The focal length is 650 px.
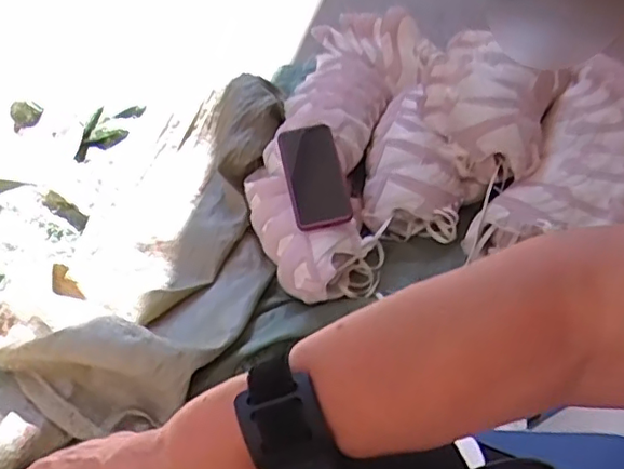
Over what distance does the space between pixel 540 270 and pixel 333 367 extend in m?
0.10

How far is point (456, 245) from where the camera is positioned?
1.05m

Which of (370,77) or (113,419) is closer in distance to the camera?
(113,419)

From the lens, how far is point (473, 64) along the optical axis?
1.02 m

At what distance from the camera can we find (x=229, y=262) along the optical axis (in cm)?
99.5

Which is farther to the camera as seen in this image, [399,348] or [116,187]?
[116,187]

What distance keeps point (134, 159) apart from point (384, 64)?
0.47 meters

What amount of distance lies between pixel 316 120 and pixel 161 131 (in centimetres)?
30.1

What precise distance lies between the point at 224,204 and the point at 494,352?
2.639ft

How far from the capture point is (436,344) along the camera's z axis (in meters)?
0.28

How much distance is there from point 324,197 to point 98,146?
0.54 metres

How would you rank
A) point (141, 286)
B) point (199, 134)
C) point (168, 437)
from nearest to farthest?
1. point (168, 437)
2. point (141, 286)
3. point (199, 134)

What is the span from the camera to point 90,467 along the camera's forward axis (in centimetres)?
30.9

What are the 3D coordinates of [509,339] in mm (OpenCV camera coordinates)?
(81, 43, 268)

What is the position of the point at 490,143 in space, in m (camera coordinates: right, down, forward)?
(0.261, -0.133, 0.950)

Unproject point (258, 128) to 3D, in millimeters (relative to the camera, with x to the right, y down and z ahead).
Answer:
(-87, -174, 1065)

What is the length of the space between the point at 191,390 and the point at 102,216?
15.09 inches

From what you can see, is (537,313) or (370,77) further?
(370,77)

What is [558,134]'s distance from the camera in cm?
101.2

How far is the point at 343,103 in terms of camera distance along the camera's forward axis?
3.399 ft

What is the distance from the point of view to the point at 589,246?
0.27 meters

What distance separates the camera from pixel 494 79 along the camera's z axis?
0.97 m

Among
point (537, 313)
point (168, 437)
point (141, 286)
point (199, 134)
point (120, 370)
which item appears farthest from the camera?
point (199, 134)
